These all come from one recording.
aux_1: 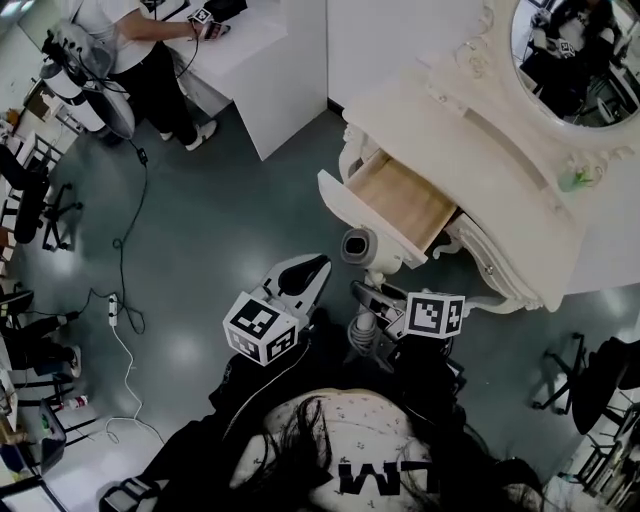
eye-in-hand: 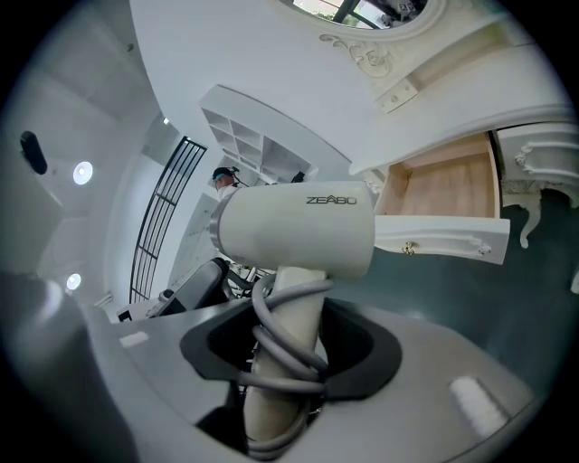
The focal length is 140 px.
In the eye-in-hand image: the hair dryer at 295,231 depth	7.1 centimetres.
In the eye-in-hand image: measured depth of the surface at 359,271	6.9 centimetres.
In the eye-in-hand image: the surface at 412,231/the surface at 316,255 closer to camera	The surface at 316,255.
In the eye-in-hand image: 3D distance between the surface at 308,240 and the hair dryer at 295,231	0.8 centimetres.
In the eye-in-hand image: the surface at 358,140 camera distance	78.9 centimetres.
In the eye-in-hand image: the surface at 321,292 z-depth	7.1 centimetres.
